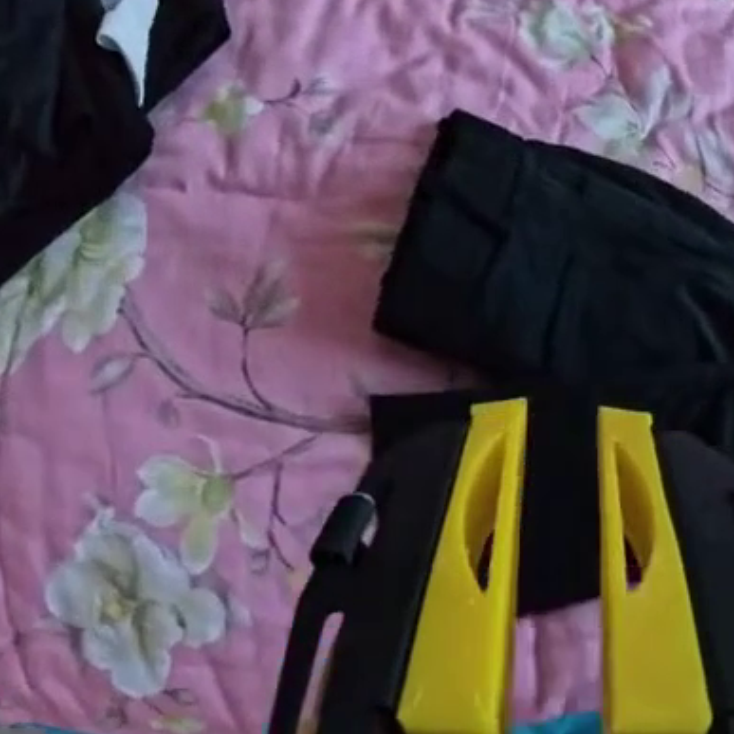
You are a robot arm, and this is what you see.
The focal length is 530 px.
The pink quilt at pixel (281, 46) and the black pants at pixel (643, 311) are 0.45 m apart.
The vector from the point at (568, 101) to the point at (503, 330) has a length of 0.29 m.
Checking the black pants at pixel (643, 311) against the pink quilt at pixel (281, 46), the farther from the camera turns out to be the pink quilt.
